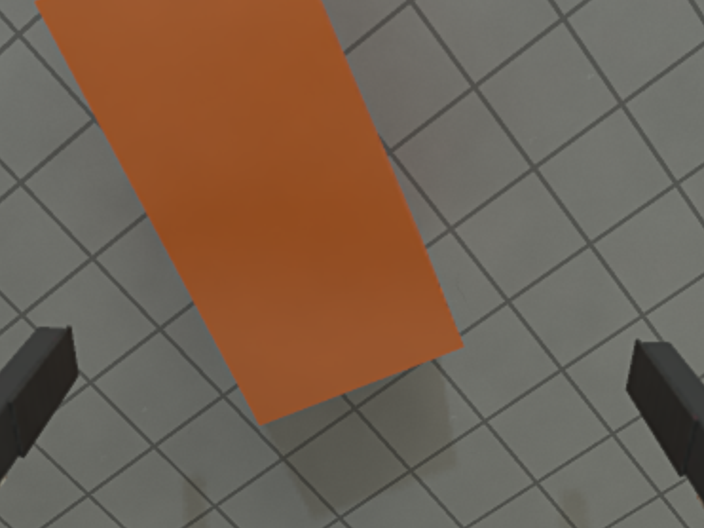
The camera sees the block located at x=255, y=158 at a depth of 0.116 m.
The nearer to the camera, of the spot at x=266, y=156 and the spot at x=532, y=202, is the spot at x=266, y=156.
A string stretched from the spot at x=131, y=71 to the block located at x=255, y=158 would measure 0.027 m.
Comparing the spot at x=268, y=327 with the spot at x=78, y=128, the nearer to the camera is the spot at x=268, y=327.
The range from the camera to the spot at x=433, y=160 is 0.186 m.
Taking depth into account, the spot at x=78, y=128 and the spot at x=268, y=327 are 0.098 m apart.
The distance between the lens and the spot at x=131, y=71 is 0.109 m.
